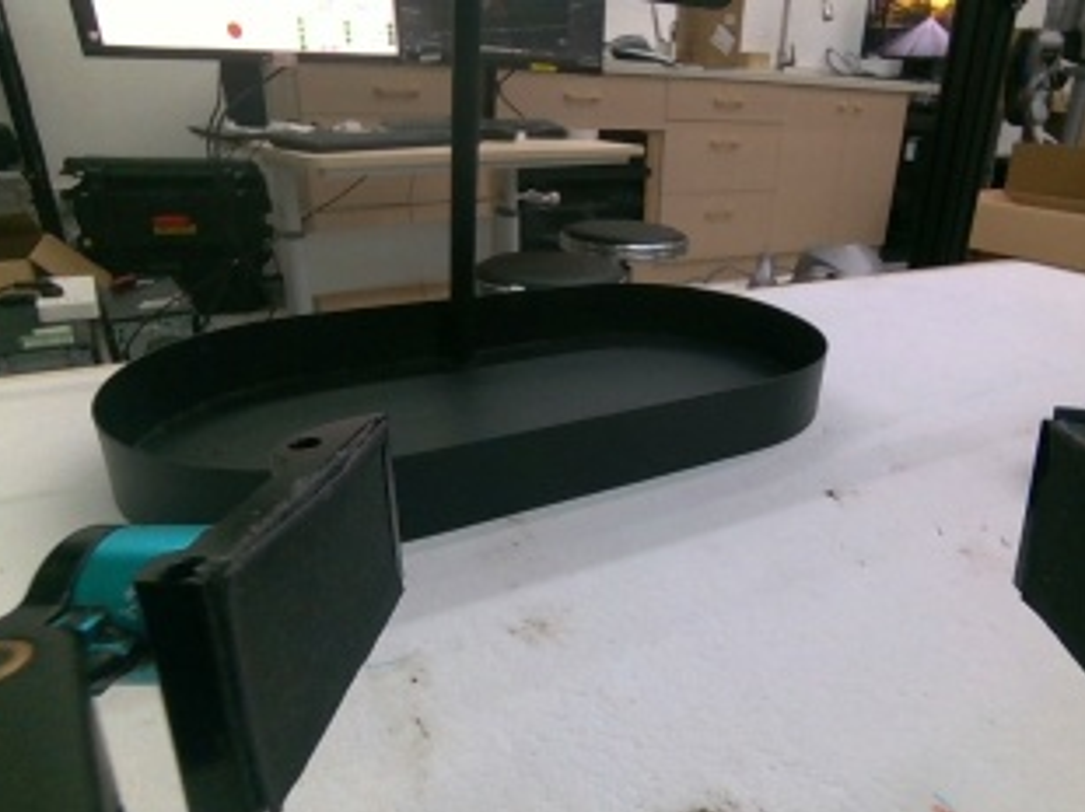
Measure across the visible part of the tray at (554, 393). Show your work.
Physical span ≈ 25.2 cm
Opposite edges: (108, 455), (821, 375)
Span in pixels = √((821 - 108)² + (455 - 375)²) = 717 px
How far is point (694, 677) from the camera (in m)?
0.188
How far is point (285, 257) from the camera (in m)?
1.689
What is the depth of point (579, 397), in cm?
35.1
